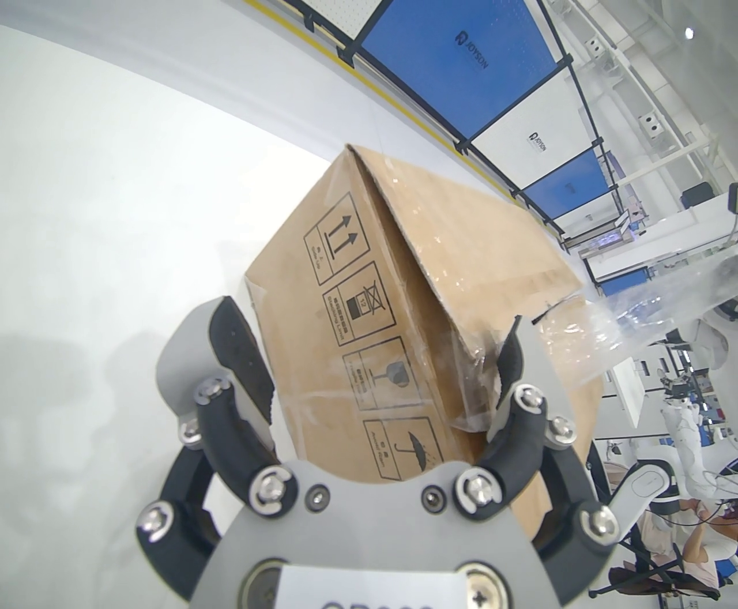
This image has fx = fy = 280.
is the camera less than 400 cm away from pixel (x=522, y=61)
(Y/N)
=> Y
Say which is more distant from the camera: pixel (x=117, y=258) or pixel (x=289, y=119). Use a full sentence.
=> Between pixel (x=117, y=258) and pixel (x=289, y=119), the one lying at greater depth is pixel (x=289, y=119).
How far is pixel (x=522, y=61) to pixel (x=351, y=417)? [centimetres] Tell me briefly.
=> Straight-line distance, pixel (x=522, y=61) to pixel (x=351, y=417): 296.0 cm.
the depth at pixel (x=158, y=312)? [centimetres] Tell me briefly.
=> The camera sees pixel (x=158, y=312) at a depth of 19.3 cm.
How much is the distance from pixel (x=351, y=200) to pixel (x=158, y=312)? [centimetres] Use a full sentence.
=> The real-world distance between pixel (x=351, y=200) and pixel (x=158, y=312) is approximately 16.5 cm.
Distance, pixel (x=289, y=119) to pixel (x=514, y=18)? [centimetres] Tell me briefly.
=> The estimated distance from pixel (x=514, y=18) to pixel (x=289, y=119) is 180.0 cm.
which of pixel (x=514, y=18) and pixel (x=351, y=200) does the camera see from farther away
Use a full sentence.
=> Ranking pixel (x=514, y=18) and pixel (x=351, y=200) by depth, the farther comes out as pixel (x=514, y=18).
camera to pixel (x=351, y=417) distance pls
[centimetres] Tell me briefly.
=> The camera depth at pixel (x=351, y=417) is 16.0 cm.
